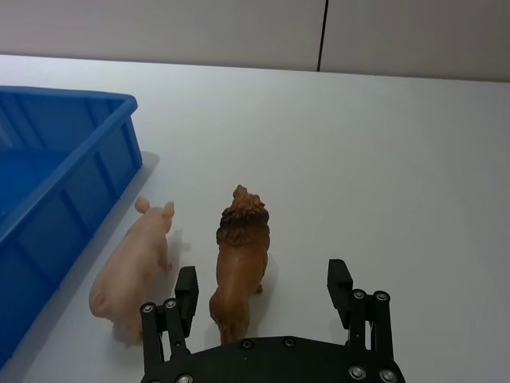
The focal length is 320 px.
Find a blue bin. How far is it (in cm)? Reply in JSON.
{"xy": [80, 99], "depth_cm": 29.9}
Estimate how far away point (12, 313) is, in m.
0.189
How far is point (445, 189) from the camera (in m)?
0.309
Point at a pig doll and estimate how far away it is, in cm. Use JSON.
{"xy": [134, 274], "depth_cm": 18.5}
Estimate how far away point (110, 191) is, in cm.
28.2
